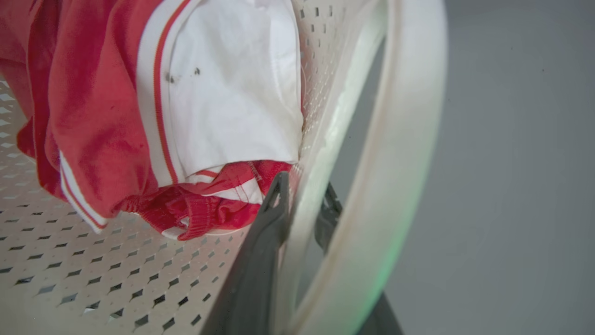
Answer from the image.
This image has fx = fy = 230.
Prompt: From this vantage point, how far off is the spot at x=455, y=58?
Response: about 445 mm

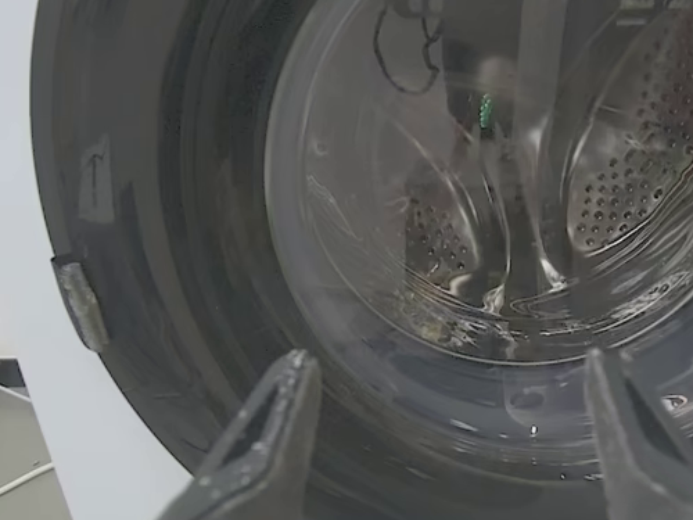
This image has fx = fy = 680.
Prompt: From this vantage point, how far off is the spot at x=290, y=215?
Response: about 387 mm

